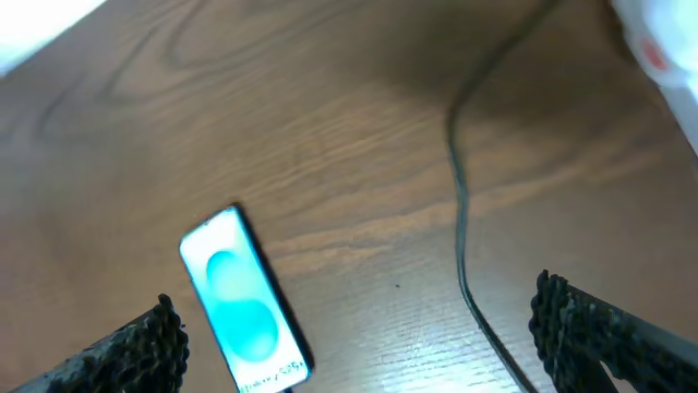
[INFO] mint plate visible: N
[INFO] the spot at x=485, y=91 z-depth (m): 0.258
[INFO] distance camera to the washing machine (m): Not found
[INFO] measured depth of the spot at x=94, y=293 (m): 0.372
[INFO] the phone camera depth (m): 0.303
